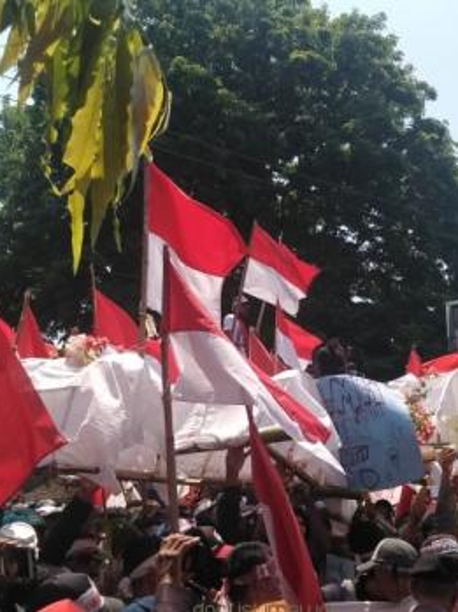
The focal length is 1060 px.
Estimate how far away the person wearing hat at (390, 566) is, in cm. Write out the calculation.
Opposite edges: (387, 537), (387, 603)
Real size ≈ 29.9 cm
Apparent size = 603 - 537 = 66 px
Depth = focal length · real size / apparent size = 1060 · 29.9 / 66 = 480.2 cm
